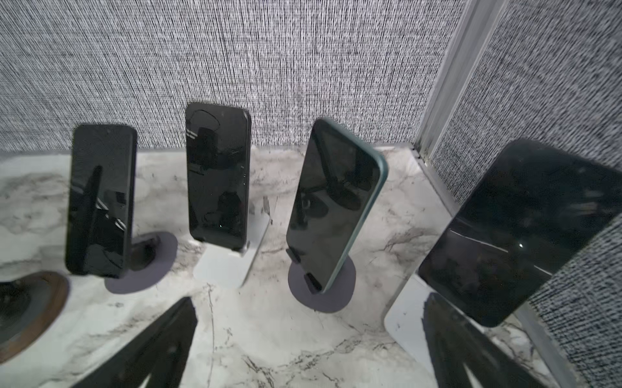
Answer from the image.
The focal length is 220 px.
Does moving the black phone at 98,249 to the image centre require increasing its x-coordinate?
yes
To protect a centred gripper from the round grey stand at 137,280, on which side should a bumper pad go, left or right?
left
